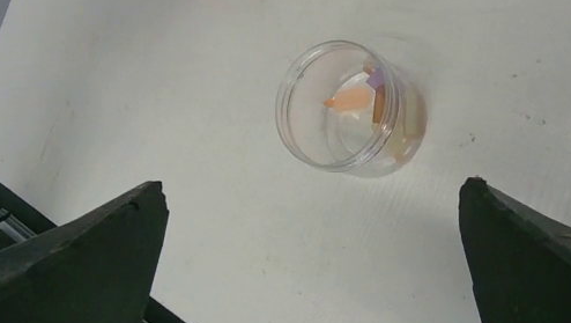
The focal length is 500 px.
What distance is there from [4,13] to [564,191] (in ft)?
2.561

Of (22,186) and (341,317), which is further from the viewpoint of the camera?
(22,186)

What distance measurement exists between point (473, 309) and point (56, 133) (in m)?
0.486

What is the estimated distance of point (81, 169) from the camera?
1.786 feet

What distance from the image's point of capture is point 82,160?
54.8cm

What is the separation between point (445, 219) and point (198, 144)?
233mm

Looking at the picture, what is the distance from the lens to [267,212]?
0.398 metres

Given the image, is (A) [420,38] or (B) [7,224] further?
(B) [7,224]

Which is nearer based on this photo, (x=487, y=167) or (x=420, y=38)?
(x=487, y=167)

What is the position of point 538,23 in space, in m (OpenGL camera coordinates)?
(0.161, 0.088, -0.303)

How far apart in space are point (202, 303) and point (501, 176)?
0.256 meters

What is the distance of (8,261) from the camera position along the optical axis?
0.091 meters

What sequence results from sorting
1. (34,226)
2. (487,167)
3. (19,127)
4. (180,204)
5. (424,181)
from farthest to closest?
(19,127) → (34,226) → (180,204) → (424,181) → (487,167)

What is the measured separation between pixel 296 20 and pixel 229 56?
0.074m

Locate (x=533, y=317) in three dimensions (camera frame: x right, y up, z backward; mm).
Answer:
(48, -30, -96)

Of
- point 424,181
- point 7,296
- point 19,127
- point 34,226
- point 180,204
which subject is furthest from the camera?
point 19,127

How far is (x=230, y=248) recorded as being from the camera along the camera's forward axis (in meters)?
0.413

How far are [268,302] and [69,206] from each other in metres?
0.275

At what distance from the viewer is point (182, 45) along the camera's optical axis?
488mm

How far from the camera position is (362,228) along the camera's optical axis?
0.351 m

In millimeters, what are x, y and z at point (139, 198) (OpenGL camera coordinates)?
(-37, -9, -129)

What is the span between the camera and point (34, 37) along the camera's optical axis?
0.650 meters

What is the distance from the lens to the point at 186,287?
43.3 cm
